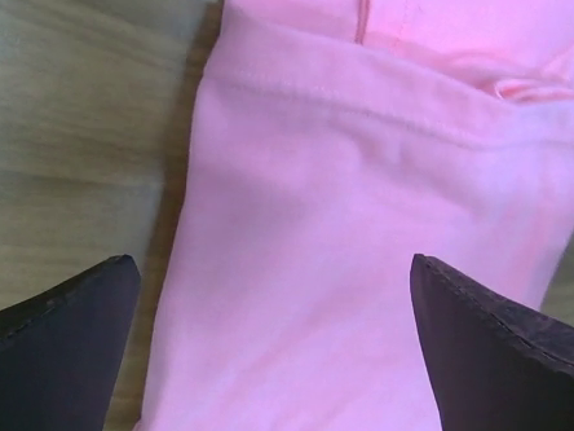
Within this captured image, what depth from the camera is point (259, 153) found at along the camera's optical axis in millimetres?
188

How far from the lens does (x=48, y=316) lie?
0.099 metres

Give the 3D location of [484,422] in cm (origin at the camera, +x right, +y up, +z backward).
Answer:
(3.8, -4.0, -9.7)

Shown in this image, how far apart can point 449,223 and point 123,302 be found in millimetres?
157

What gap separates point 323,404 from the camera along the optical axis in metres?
0.236

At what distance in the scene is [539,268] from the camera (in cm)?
27.3

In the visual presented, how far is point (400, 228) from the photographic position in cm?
22.3

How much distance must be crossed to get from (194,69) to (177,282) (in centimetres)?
7.7

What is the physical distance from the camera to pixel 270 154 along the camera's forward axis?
19.0cm

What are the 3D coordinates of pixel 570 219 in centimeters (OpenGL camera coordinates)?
(15.3, -0.2, -26.9)

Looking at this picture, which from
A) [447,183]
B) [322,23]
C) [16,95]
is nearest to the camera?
[16,95]

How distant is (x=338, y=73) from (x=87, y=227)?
0.106 m

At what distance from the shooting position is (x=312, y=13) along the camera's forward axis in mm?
177

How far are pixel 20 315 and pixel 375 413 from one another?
0.672ft

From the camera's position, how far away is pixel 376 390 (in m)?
0.253

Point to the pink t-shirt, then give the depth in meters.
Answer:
[394, 216], 0.220 meters

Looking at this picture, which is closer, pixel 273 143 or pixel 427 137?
pixel 273 143

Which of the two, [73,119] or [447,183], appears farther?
[447,183]
